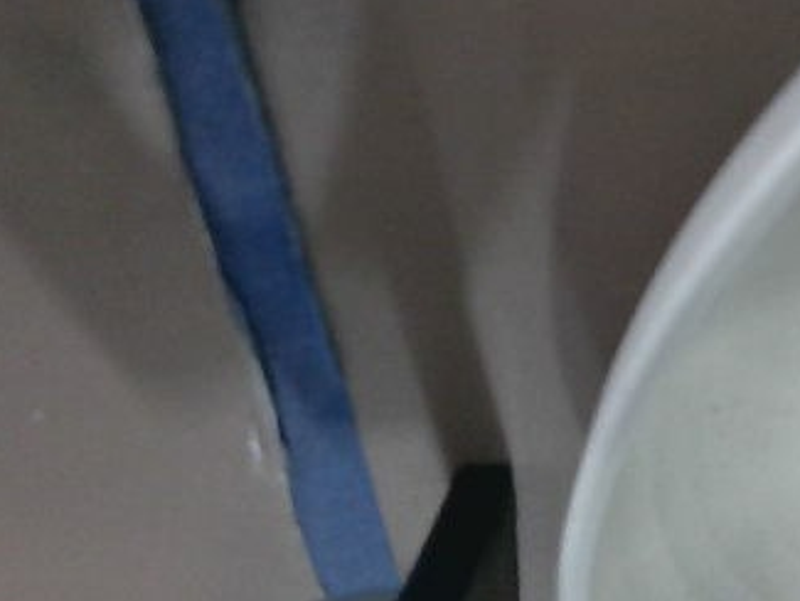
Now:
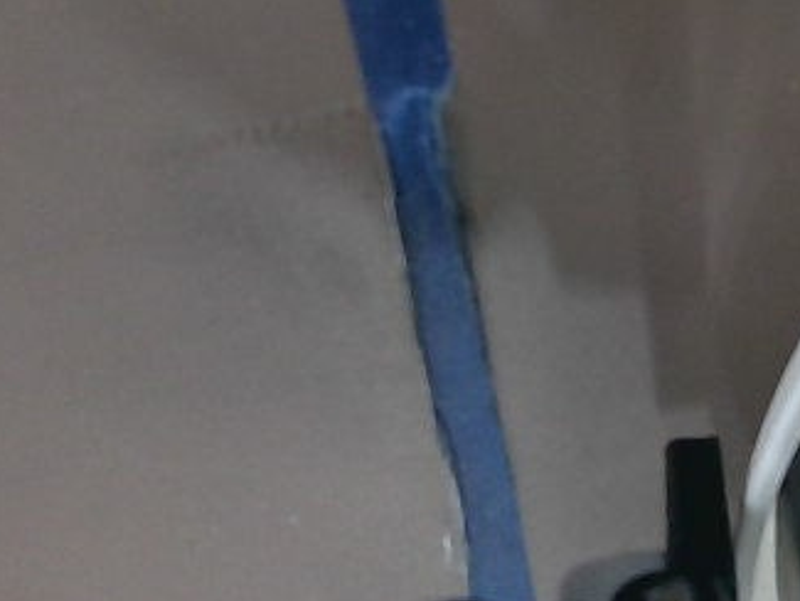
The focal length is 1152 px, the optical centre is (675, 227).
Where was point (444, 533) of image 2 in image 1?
[249, 432]
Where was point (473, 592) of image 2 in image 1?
[299, 507]
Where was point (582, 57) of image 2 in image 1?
out of view
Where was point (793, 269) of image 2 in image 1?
[712, 87]
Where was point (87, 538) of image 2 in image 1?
out of view
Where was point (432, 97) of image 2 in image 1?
out of view
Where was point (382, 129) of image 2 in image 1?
out of view
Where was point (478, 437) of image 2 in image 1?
[287, 308]
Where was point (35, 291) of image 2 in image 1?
out of view
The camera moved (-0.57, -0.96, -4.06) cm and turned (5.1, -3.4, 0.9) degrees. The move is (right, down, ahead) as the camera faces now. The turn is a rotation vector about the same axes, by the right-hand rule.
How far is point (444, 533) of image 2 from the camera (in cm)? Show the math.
Same point in image 1: (249, 432)
Lens distortion: small
Corrected for the turn = (249, 432) rotated by (-5.1, 3.4, -0.9) degrees = (322, 541)
Disparity in x = 322 − 444 = -122 px
Pixels from centre = 322 − 675 = -353 px
Depth = (focal length × move right − pixels from centre × move ahead) / disparity = (1152 × (-0.57) − (-353) × (-4.06)) / (-122) = (-656.64 − 1433.18) / (-122) = -2089.82 / (-122) = 17.1 cm
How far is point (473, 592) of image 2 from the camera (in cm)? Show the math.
Same point in image 1: (299, 507)
Lens distortion: small
Corrected for the turn = (299, 507) rotated by (-5.1, 3.4, -0.9) degrees = (370, 618)
Disparity in x = 370 − 473 = -103 px
Pixels from centre = 370 − 675 = -305 px
Depth = (focal length × move right − pixels from centre × move ahead) / disparity = (1152 × (-0.57) − (-305) × (-4.06)) / (-103) = (-656.64 − 1238.3) / (-103) = -1894.94 / (-103) = 18.4 cm
